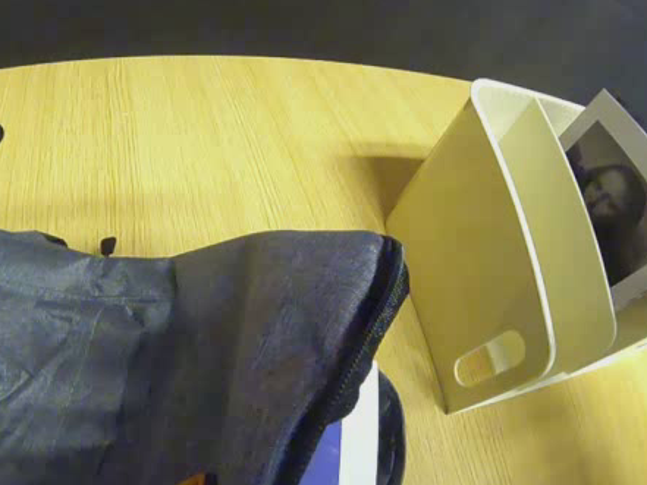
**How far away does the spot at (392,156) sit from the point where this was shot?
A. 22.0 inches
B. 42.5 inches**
A

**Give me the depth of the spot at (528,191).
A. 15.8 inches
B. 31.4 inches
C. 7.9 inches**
A

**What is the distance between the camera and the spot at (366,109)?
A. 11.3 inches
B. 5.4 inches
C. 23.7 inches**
C

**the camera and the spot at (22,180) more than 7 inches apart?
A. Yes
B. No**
A

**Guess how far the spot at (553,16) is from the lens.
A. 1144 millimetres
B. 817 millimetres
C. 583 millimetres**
C

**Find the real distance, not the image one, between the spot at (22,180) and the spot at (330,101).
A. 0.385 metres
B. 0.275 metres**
A

